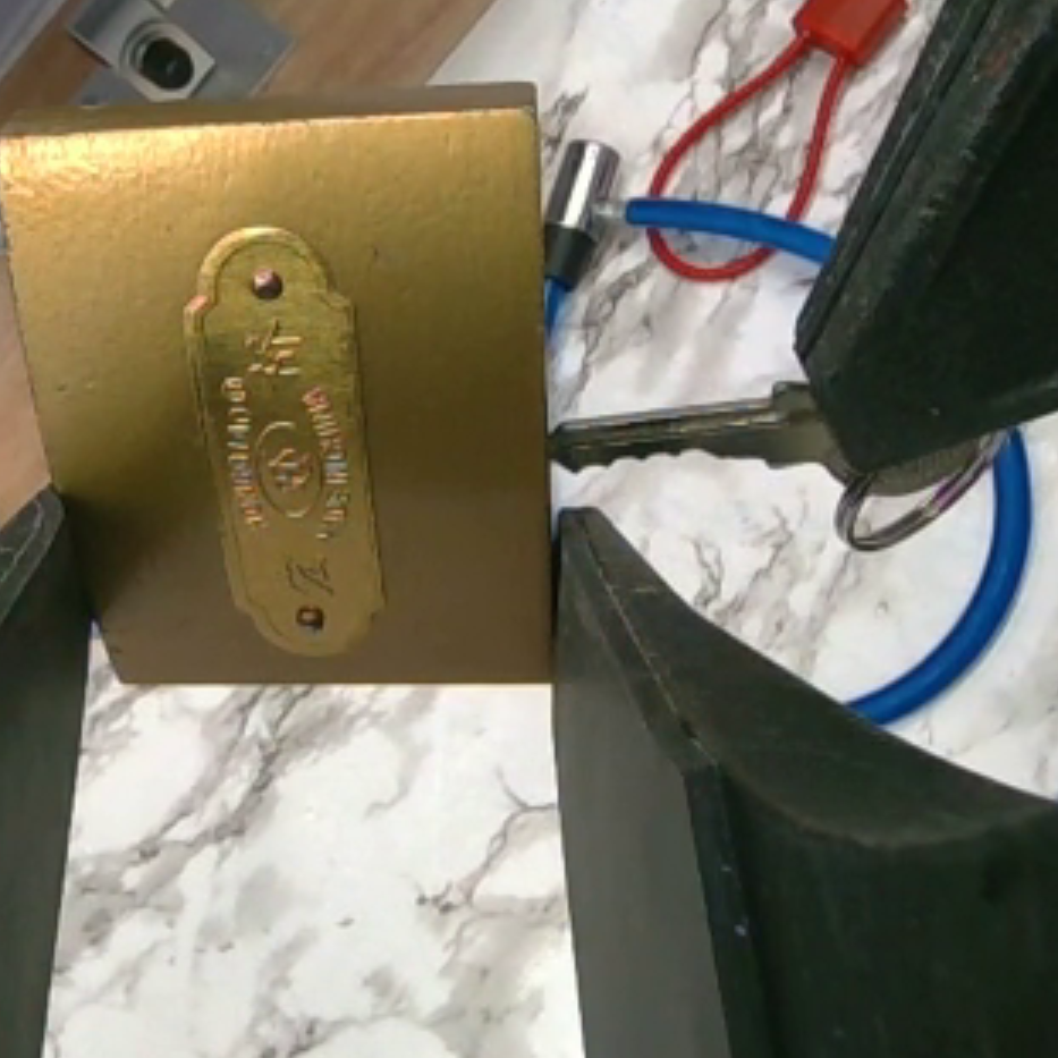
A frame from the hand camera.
Operator: 3.3 centimetres wide hole, the brass padlock @ (280, 297) pass or not
Reply YES or NO.
Robot: NO.
